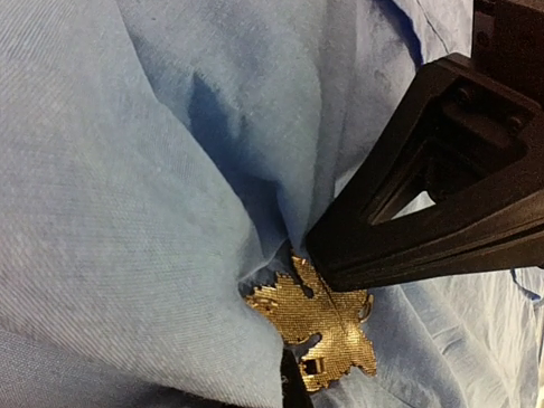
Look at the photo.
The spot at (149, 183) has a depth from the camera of 7 centimeters.
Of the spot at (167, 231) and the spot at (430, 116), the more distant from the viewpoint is the spot at (430, 116).
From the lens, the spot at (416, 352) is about 13 centimeters away.
